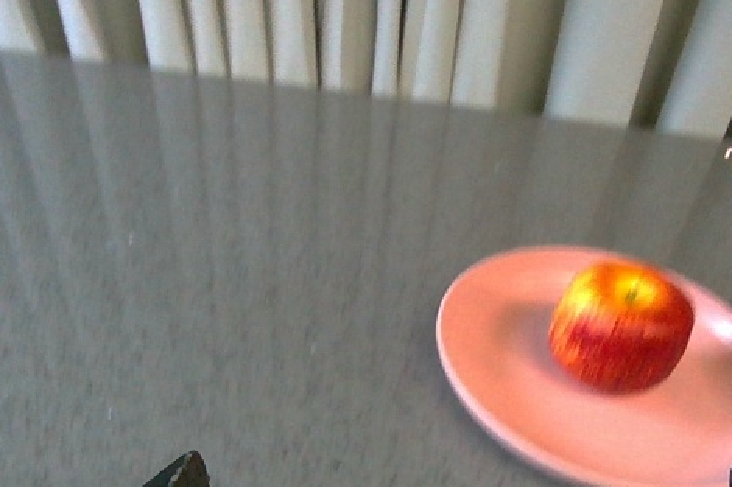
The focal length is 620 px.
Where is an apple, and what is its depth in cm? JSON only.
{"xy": [622, 325], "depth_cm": 30.3}
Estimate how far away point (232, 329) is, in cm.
37.1
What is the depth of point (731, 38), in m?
0.62
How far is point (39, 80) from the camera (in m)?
0.66
